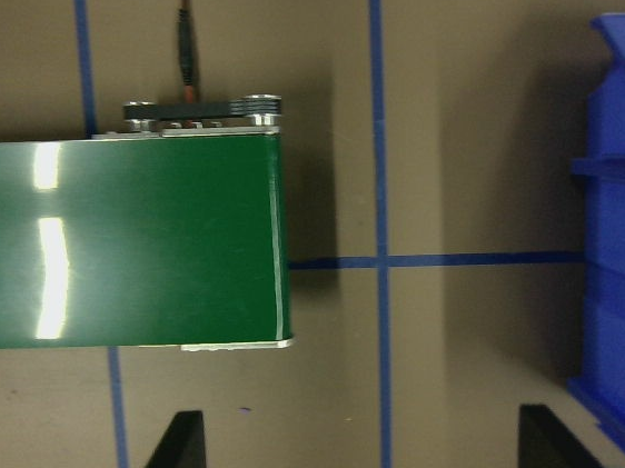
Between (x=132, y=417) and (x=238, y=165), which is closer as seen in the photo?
(x=238, y=165)

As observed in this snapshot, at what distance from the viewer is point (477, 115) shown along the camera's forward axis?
0.419m

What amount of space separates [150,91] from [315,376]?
0.280 meters

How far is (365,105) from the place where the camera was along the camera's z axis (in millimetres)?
420

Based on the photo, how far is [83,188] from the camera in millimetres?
367

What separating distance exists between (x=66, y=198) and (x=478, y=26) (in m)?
0.342

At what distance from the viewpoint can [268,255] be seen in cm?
37.2

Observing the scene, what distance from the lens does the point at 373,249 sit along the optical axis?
1.438 feet

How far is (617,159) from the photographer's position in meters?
0.364

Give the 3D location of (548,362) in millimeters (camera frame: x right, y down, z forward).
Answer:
(209, 114, 452)

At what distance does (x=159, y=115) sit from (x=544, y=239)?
1.074ft

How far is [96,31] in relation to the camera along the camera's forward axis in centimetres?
41.5

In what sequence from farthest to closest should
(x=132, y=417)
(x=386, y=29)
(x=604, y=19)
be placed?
1. (x=132, y=417)
2. (x=386, y=29)
3. (x=604, y=19)

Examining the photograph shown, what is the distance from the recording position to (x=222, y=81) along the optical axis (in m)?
0.419

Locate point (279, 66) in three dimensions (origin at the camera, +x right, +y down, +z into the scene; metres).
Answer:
(-0.027, -0.136, 0.416)

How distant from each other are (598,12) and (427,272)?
251 mm

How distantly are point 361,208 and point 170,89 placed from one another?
0.185 meters

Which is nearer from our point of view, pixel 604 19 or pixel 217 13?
pixel 604 19

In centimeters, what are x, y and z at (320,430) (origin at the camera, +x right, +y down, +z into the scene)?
(0.8, 17.7, 46.5)

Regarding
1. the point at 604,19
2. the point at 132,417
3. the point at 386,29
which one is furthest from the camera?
the point at 132,417

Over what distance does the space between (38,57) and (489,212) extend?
1.290 ft

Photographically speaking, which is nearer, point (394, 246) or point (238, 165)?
point (238, 165)

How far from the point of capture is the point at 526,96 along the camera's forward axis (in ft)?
1.366
